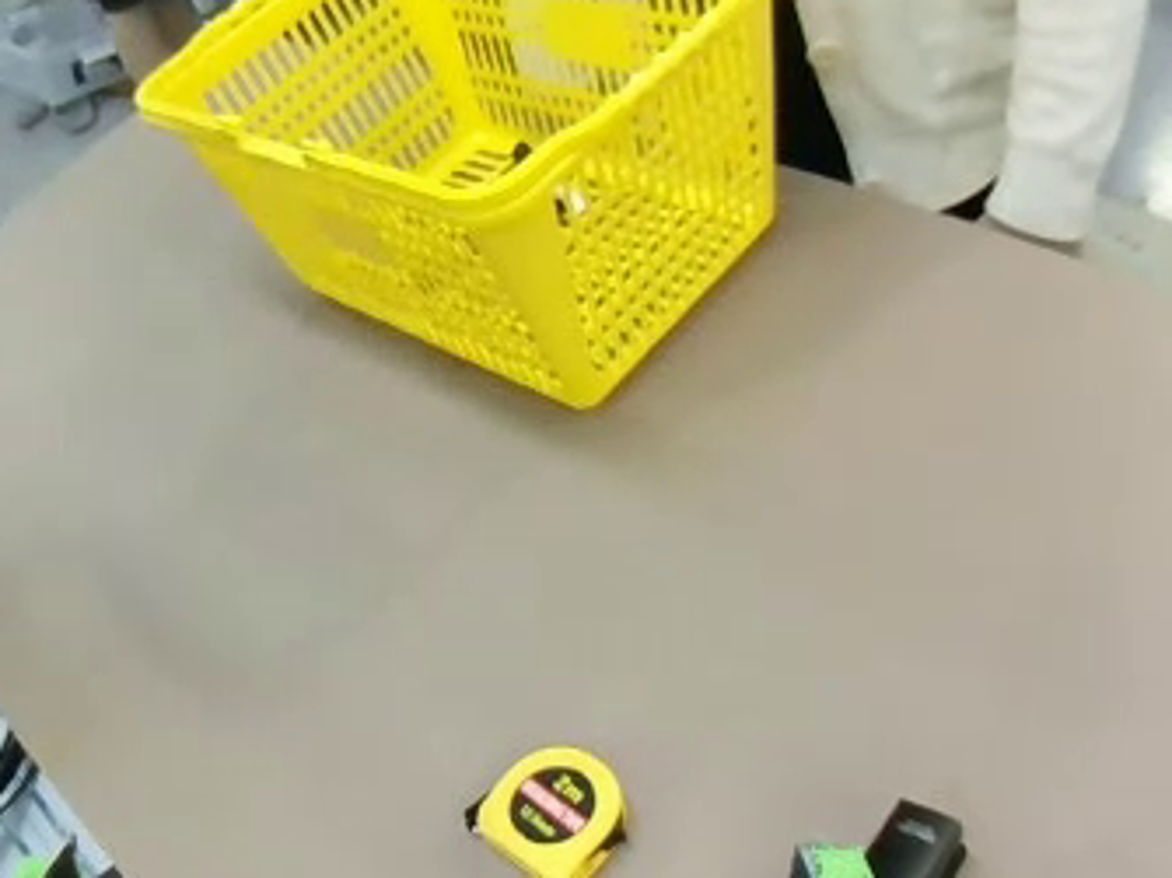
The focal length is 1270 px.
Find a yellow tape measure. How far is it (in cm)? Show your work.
Location: (547, 820)
Endpoints: (514, 861), (608, 767)
Apparent size = sqrt((608 - 514)^2 + (861 - 767)^2) = 133 px
Physical size: about 5.8 cm
Distance from the camera = focal length * physical size / apparent size = 1270 * 5.8 / 133 = 55.4 cm
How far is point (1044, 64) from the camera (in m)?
0.633
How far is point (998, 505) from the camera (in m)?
0.574
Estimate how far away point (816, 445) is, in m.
0.638
